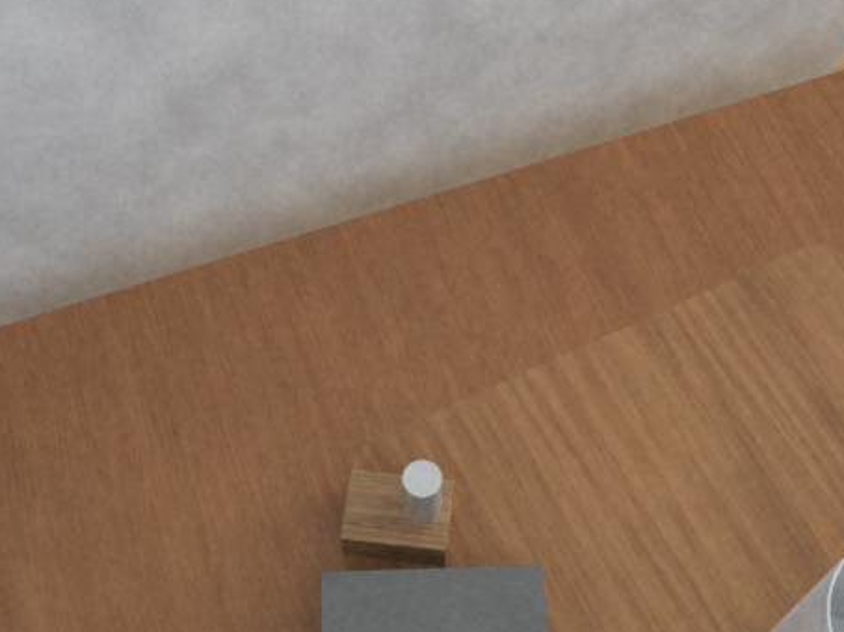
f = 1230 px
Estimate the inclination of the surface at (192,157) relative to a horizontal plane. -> 90 degrees
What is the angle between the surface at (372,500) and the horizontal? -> 0 degrees
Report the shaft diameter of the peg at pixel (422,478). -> 2.5 cm
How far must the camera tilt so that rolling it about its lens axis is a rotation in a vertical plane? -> 61 degrees
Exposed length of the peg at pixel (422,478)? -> 5.1 cm
